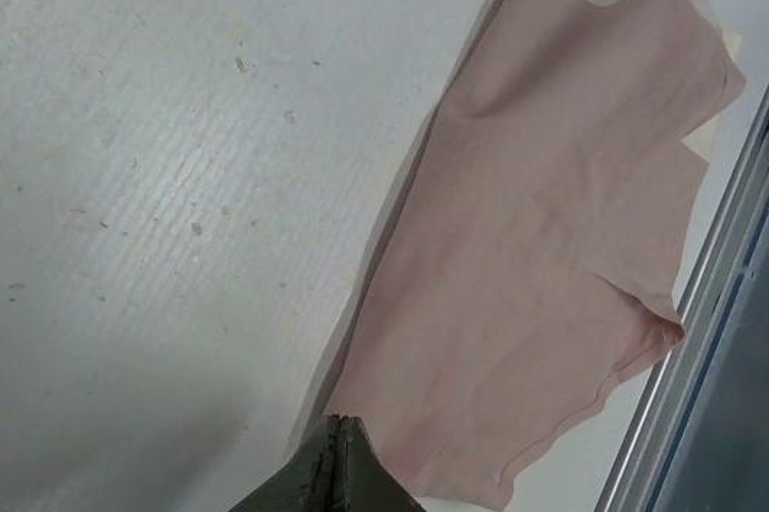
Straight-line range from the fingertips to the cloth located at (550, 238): 141 mm.
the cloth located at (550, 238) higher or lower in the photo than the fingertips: Higher.
